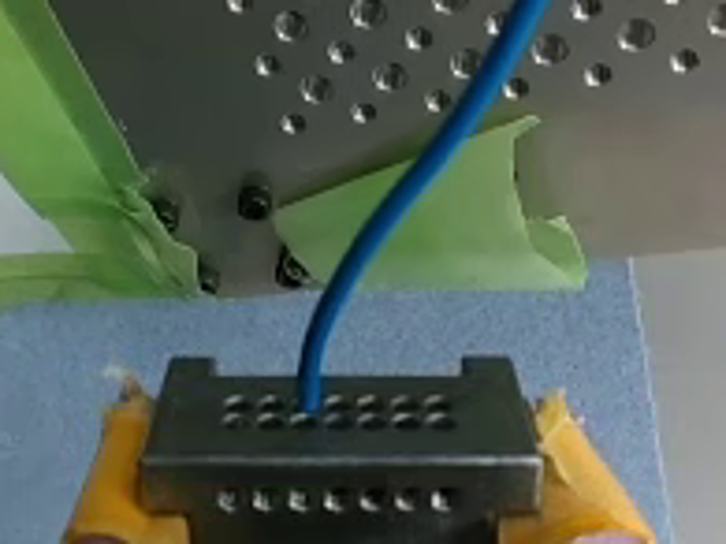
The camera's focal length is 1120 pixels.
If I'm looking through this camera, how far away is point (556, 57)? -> 282 millimetres
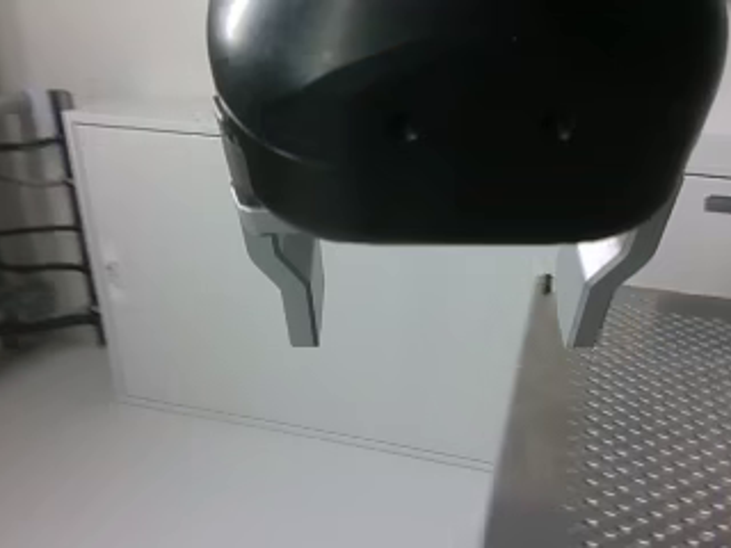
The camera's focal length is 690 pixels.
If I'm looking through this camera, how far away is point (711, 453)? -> 498 millimetres
